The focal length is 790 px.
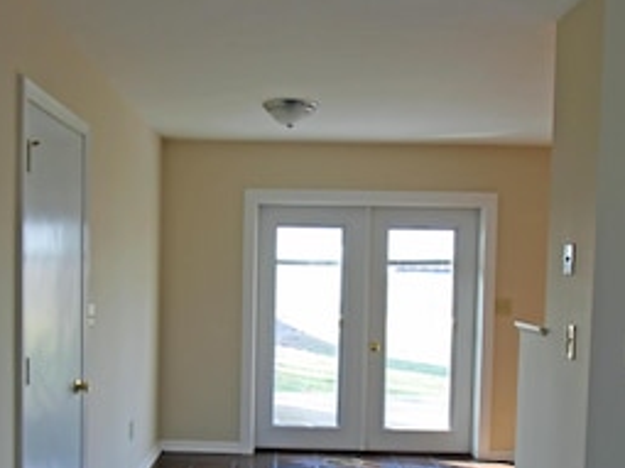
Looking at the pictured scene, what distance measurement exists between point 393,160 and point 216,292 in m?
1.59

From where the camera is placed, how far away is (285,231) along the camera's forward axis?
5806mm

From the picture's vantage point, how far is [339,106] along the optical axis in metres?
4.45

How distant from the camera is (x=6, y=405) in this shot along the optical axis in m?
2.50

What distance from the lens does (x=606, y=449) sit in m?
2.60

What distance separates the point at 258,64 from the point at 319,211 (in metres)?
2.35

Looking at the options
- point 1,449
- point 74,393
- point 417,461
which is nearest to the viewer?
point 1,449

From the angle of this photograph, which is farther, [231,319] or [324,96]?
[231,319]

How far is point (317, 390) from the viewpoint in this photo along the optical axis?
5.85 meters

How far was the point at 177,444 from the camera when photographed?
5.66m

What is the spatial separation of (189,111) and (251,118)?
0.40 m

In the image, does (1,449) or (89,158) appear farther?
(89,158)

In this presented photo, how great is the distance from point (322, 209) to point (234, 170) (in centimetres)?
70

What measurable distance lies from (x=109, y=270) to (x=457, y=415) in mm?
3033

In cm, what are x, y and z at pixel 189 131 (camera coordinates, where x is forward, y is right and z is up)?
(531, -84, 68)

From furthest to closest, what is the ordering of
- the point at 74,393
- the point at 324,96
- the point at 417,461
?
1. the point at 417,461
2. the point at 324,96
3. the point at 74,393

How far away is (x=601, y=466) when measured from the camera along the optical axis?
102 inches

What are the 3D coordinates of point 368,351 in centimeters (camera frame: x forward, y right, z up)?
(582, 40, -87)

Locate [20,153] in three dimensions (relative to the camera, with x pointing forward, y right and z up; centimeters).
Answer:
(261, -99, 27)

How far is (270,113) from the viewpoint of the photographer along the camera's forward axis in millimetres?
4354

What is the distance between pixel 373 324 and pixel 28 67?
365 centimetres

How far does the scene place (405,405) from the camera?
19.3 feet

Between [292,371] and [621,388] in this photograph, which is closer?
[621,388]
